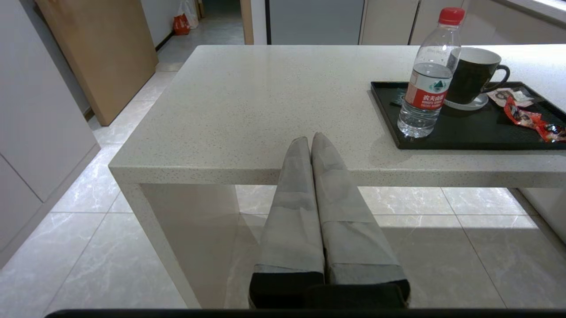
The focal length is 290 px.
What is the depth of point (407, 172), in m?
0.476
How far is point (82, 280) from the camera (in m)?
1.246
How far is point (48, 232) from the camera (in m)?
1.424
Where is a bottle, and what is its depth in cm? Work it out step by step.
Location: (426, 77)
Edge pixels: (413, 65), (451, 79)
Span in the image = sqrt((451 - 413)^2 + (79 - 65)^2) = 40 px
True span: about 6.4 cm
Distance from the camera = focal length * true span / span in the image = 290 * 6.4 / 40 = 46.4 cm
